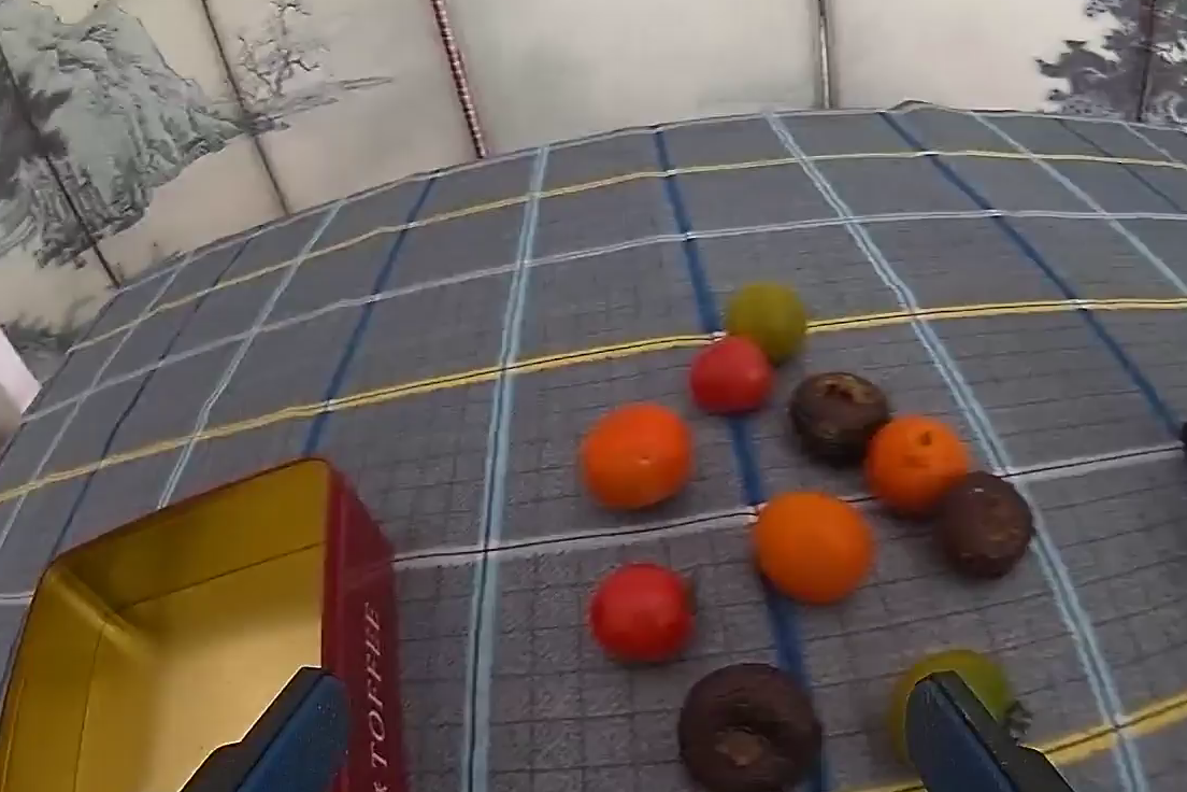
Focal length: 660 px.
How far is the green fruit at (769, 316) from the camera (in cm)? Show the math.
Physical size ~ 4.1 cm
Endpoints: (735, 293), (803, 340)
Size in the image = sqrt((803 - 735)**2 + (340 - 293)**2) = 83 px
Distance = focal length * physical size / size in the image = 660 * 4.1 / 83 = 32.6 cm
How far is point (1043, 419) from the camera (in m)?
0.268
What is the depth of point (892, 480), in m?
0.232
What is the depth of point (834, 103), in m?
0.793
